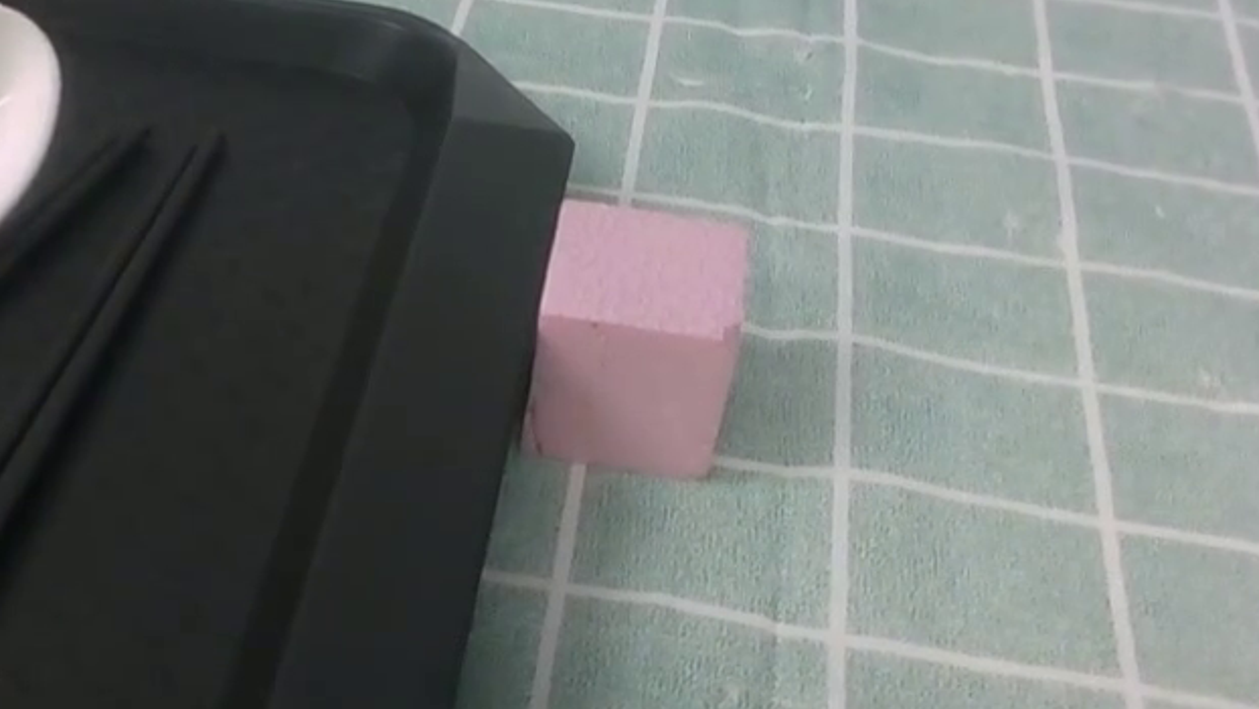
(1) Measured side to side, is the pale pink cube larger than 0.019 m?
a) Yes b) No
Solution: a) Yes
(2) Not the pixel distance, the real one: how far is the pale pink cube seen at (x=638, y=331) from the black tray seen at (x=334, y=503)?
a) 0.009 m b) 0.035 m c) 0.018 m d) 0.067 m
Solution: d) 0.067 m
